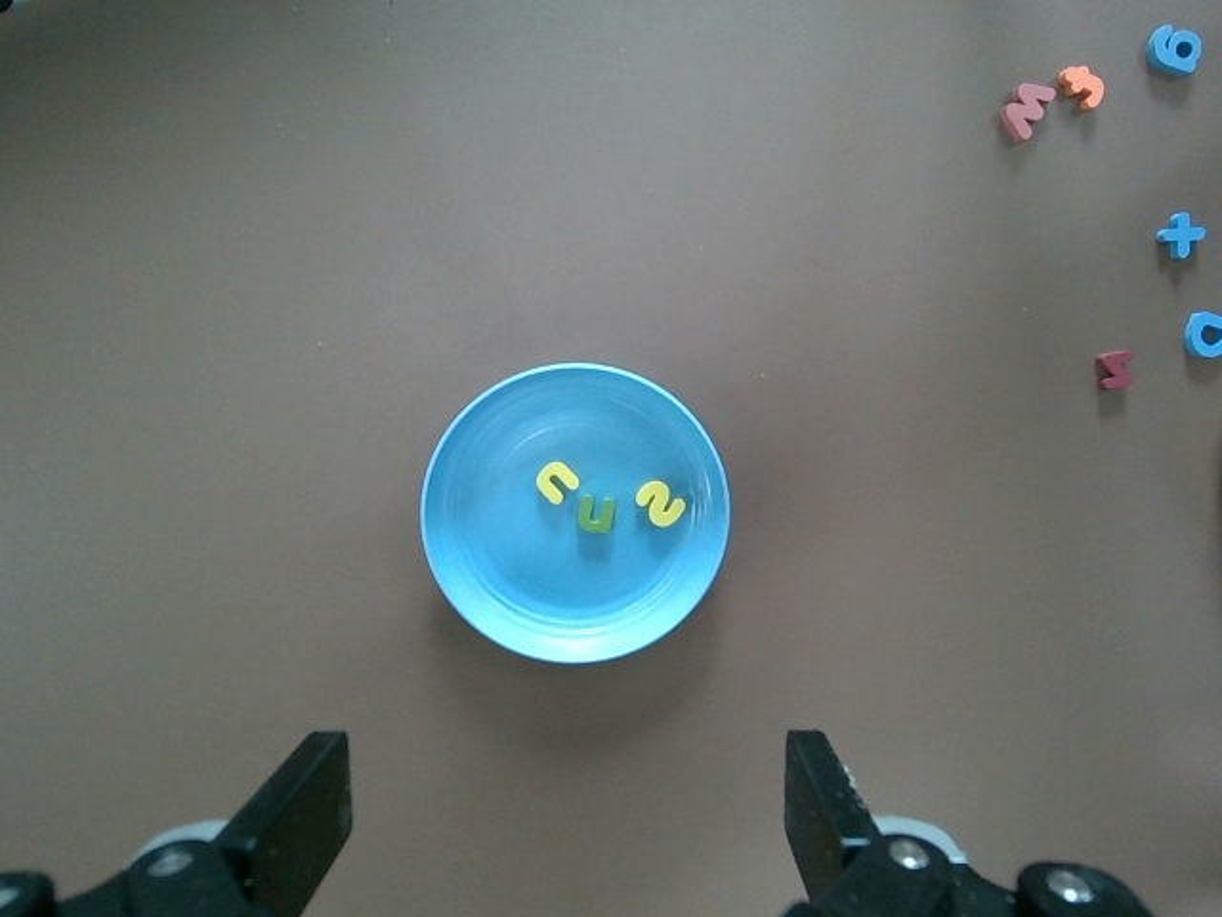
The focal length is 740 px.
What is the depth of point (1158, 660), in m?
0.560
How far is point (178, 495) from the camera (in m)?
0.472
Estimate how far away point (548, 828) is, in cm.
53.4
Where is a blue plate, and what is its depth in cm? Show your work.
Position in the image: (562, 577)
Endpoints: (422, 513), (728, 513)
Size in pixels = 728 - 422 = 306 px
Real size ≈ 19.5 cm
Depth = focal length · real size / size in pixels = 740 · 19.5 / 306 = 47.2 cm
